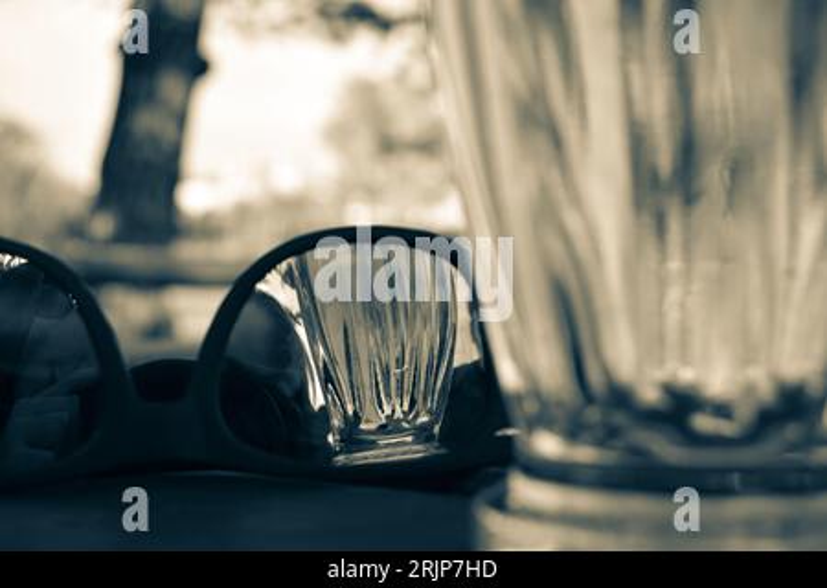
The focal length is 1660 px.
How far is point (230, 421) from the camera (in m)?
0.340
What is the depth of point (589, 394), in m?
0.277
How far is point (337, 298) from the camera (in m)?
0.341
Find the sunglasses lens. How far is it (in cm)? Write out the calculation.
Location: (359, 359)
Edge pixels: (223, 370), (476, 351)
Size in the image = √((476 - 223)² + (370 - 351)²) = 254 px
Real size ≈ 5.2 cm
Distance = focal length · real size / size in the image = 1660 · 5.2 / 254 = 34.0 cm
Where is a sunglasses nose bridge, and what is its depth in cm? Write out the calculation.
Location: (166, 430)
Edge pixels: (127, 425), (204, 438)
Size in the image = √((204 - 127)² + (438 - 425)²) = 78 px
Real size ≈ 1.6 cm
Distance = focal length · real size / size in the image = 1660 · 1.6 / 78 = 34.1 cm
